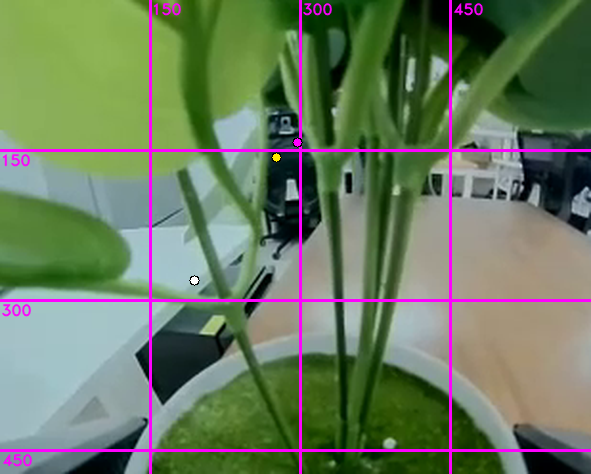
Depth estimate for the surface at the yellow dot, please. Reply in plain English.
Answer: 2.35 m from the camera.
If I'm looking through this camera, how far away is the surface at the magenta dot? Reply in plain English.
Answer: About 2.30 m.
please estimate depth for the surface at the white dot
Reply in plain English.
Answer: It's about 0.36 m away.
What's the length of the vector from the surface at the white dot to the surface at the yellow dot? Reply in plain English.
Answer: roughly 2.11 m
